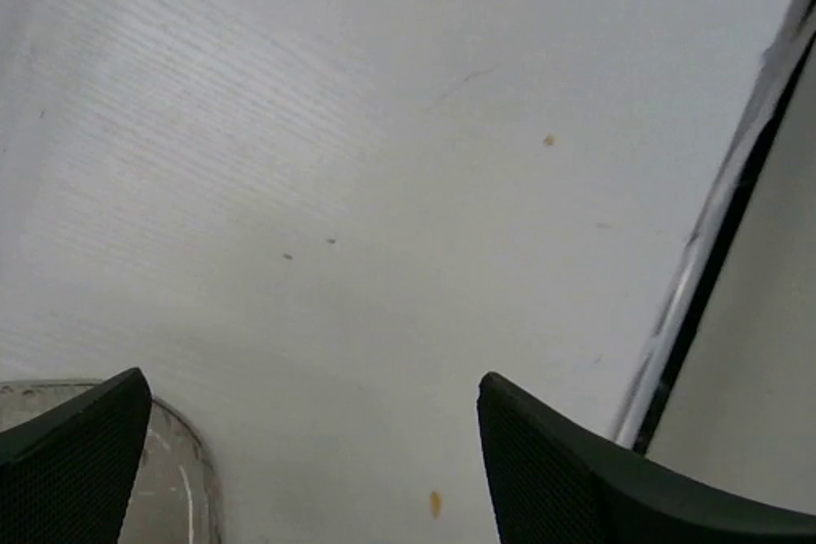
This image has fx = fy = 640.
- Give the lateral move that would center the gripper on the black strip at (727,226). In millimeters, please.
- Right: 221 millimeters.
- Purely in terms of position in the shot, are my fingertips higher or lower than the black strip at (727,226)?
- Lower.
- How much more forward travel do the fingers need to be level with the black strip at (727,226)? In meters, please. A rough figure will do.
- 0.18 meters.
